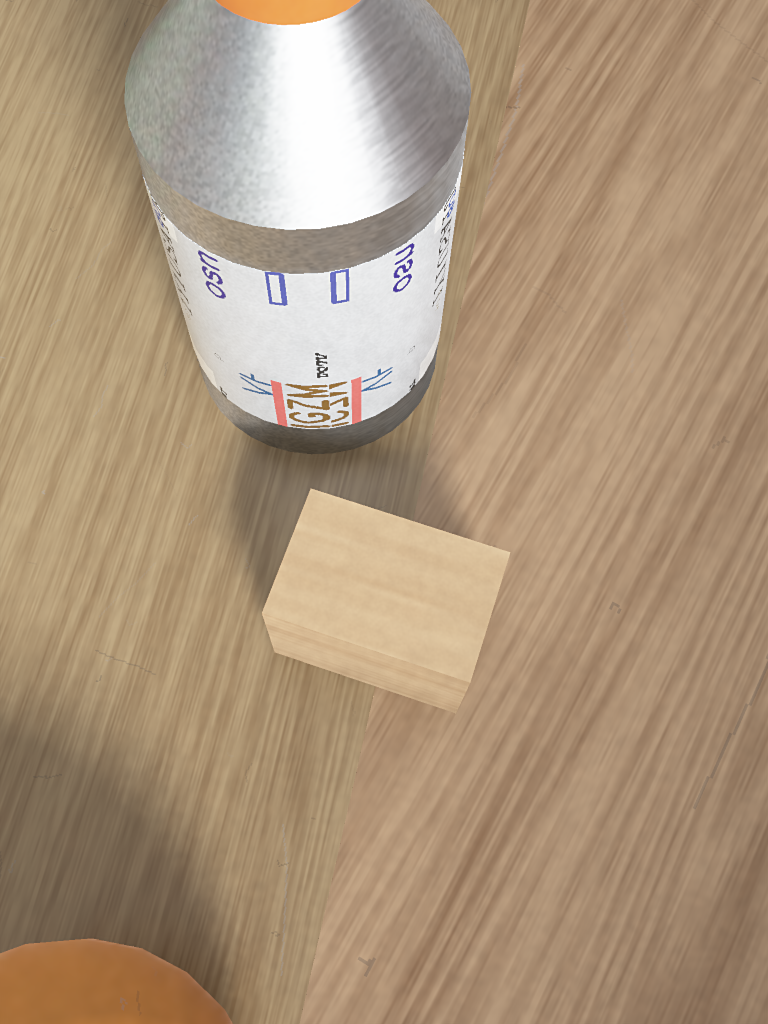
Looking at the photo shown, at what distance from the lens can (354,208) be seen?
7.06 inches

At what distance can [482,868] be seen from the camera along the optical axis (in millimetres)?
231

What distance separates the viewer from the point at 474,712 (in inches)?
9.61

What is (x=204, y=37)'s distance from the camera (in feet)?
0.550

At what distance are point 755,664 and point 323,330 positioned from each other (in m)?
0.131

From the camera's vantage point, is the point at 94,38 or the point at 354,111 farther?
the point at 94,38

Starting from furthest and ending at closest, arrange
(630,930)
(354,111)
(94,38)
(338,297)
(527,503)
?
(94,38) > (527,503) > (630,930) > (338,297) > (354,111)

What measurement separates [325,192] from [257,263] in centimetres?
2.1

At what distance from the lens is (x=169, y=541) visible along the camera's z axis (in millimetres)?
258

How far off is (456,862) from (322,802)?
0.033 m

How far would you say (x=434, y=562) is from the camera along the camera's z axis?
22.1cm

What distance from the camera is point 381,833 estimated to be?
23.4 centimetres

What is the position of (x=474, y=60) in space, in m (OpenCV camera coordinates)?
(0.027, -0.137, 0.316)

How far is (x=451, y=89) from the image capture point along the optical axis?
0.607 ft

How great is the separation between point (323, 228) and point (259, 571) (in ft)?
0.330

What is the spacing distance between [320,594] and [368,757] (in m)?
0.046

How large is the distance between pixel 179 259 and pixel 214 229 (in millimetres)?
24

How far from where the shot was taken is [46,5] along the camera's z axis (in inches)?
12.60

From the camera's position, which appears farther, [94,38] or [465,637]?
[94,38]

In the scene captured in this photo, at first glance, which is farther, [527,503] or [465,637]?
[527,503]

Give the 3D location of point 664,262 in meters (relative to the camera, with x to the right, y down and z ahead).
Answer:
(0.078, -0.070, 0.291)

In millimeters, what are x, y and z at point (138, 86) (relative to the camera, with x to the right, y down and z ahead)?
(-44, -75, 184)

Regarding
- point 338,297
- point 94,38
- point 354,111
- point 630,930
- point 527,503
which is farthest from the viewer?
point 94,38
